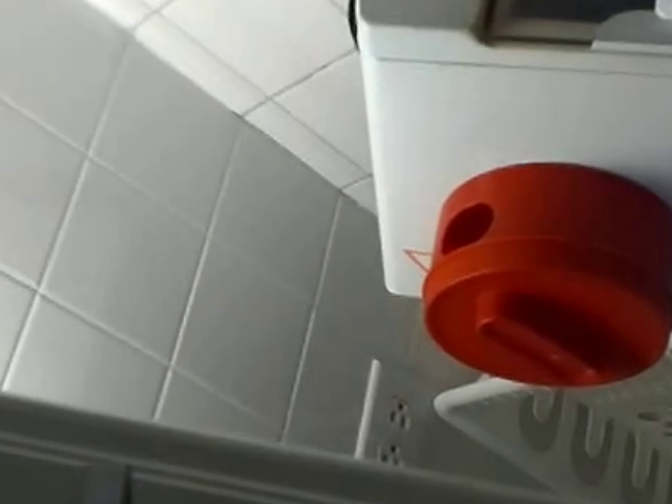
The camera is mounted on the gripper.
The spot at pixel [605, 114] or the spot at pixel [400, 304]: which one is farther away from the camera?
spot at pixel [400, 304]
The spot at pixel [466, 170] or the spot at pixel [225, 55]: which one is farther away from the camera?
spot at pixel [225, 55]
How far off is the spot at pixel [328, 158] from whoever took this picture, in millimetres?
910
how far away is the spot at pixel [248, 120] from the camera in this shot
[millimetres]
885
